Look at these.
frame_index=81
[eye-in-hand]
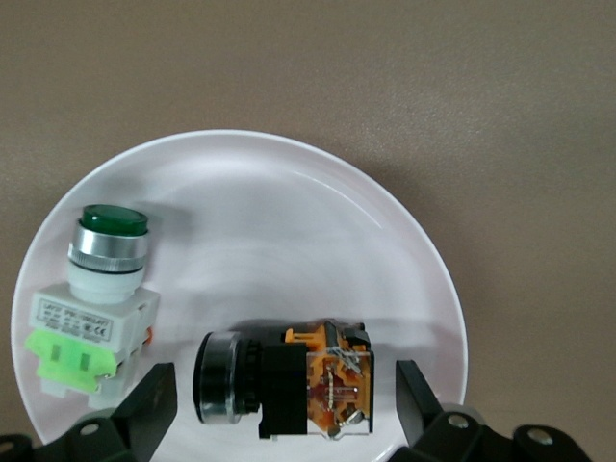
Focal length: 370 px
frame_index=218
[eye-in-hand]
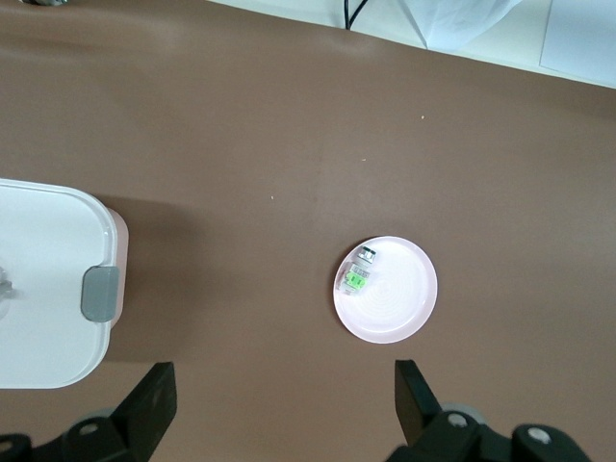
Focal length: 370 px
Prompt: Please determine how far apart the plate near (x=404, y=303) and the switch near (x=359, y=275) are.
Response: 4 inches

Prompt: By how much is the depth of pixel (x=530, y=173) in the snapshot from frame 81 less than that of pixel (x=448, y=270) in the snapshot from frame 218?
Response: 20 inches

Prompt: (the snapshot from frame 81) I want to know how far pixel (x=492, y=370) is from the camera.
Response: 6 inches

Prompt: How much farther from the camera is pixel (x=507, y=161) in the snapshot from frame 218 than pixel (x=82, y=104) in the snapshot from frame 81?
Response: 20 inches

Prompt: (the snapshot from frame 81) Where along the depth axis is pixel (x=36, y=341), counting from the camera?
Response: 6 inches

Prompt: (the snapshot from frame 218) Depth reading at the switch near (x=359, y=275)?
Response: 24 inches

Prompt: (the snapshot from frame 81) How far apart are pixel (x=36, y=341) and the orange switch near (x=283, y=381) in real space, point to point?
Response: 4 inches

